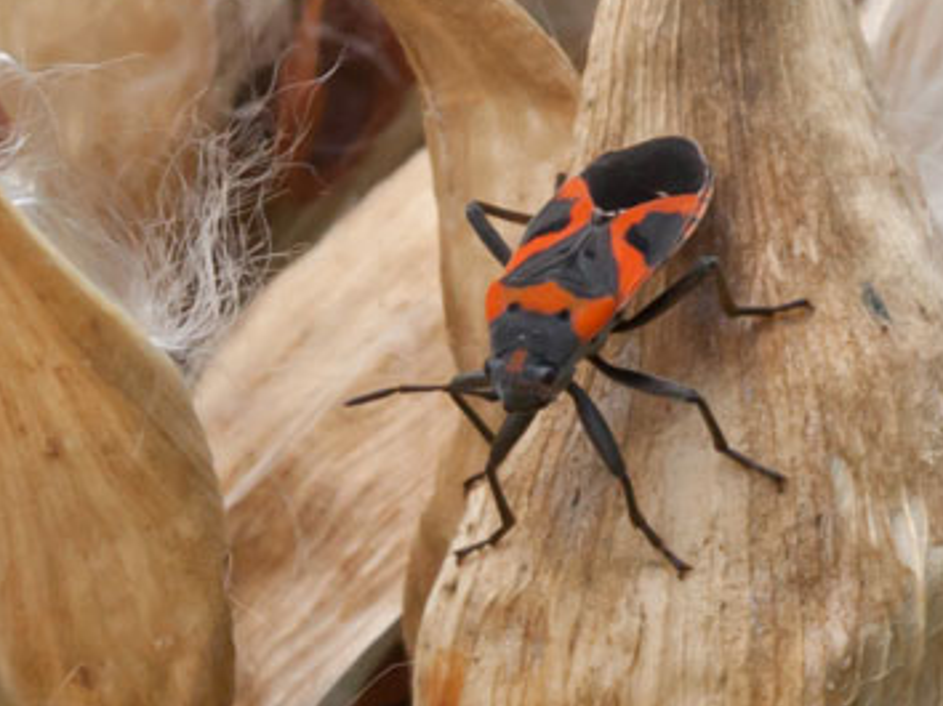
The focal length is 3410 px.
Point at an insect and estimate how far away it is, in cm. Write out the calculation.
Position in the image: (584, 307)
Endpoints: (462, 558), (669, 137)
Span in the image = √((669 - 462)² + (558 - 137)²) = 469 px
True span ≈ 1.5 cm
Depth = focal length · true span / span in the image = 3410 · 1.5 / 469 = 10.9 cm
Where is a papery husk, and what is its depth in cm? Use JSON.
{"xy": [328, 459], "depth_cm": 12.0}
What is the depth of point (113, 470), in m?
0.104
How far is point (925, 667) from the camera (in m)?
0.103
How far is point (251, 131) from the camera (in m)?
0.129
